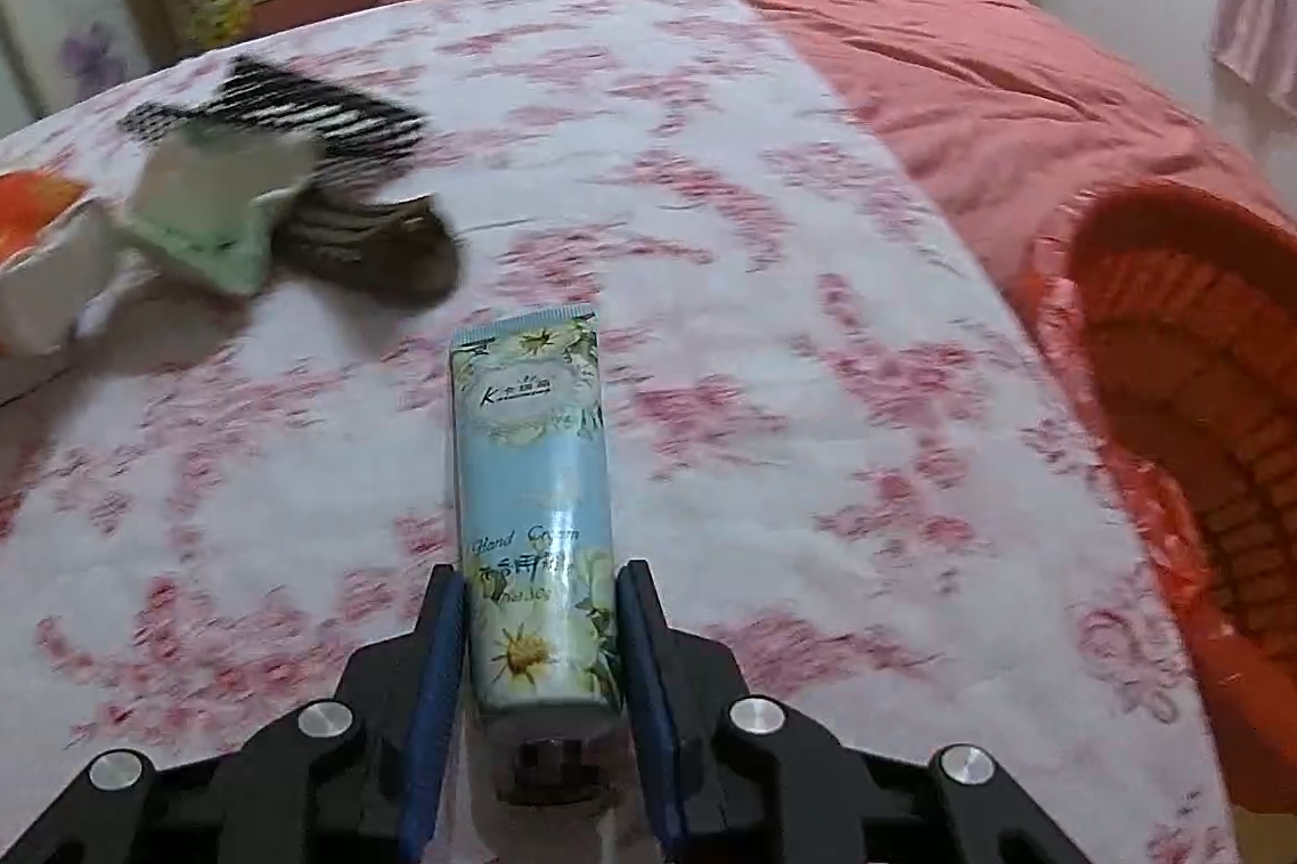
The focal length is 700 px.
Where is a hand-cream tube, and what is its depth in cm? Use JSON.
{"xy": [522, 377], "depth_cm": 13.0}
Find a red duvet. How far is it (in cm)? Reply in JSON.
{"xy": [990, 99], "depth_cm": 76.0}
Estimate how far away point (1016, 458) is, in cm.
13.7
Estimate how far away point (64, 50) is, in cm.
130.5
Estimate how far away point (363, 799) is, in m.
0.06
